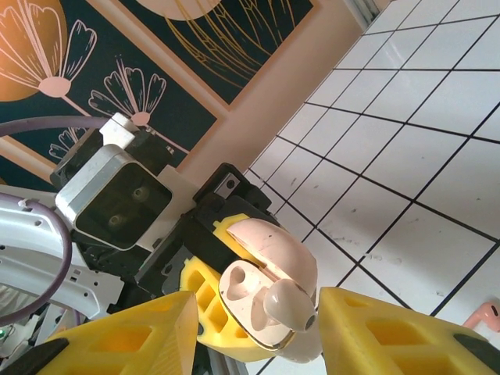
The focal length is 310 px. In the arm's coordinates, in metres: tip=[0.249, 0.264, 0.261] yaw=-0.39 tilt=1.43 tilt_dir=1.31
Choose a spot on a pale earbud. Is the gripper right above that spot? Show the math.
Pale earbud: pixel (289, 305)
Where the gripper would land: (295, 329)
Offset right in the image ≈ 0.001 m
Offset up in the image ≈ 0.007 m
Image right, in the arm's axes = (cos(yaw), sin(yaw)) = (cos(-0.39), sin(-0.39)) = (0.925, -0.380)
Image up, in the arm's axes = (-sin(yaw), cos(yaw)) = (0.380, 0.925)
Move = offset right × image right + offset up × image up = 0.001 × (0.925, -0.380) + 0.007 × (0.380, 0.925) = (0.004, 0.006) m
New position = tip + move = (0.249, 0.264) + (0.004, 0.006) = (0.253, 0.270) m
Length of the move = √(0.004² + 0.006²) = 0.007 m
Lined up (within 0.02 m)? 0.007 < 0.02, so yes
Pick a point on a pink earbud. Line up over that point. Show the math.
Pink earbud: pixel (485, 316)
Where the gripper would land: (295, 329)
Offset right in the image ≈ 0.042 m
Offset up in the image ≈ 0.083 m
Image right, in the arm's axes = (cos(yaw), sin(yaw)) = (cos(-0.39), sin(-0.39)) = (0.925, -0.380)
Image up, in the arm's axes = (-sin(yaw), cos(yaw)) = (0.380, 0.925)
Move = offset right × image right + offset up × image up = 0.042 × (0.925, -0.380) + 0.083 × (0.380, 0.925) = (0.070, 0.061) m
New position = tip + move = (0.249, 0.264) + (0.070, 0.061) = (0.319, 0.325) m
Length of the move = √(0.070² + 0.061²) = 0.093 m
Lined up to begin with (within 0.02 m)? 0.093 ≥ 0.02, so no
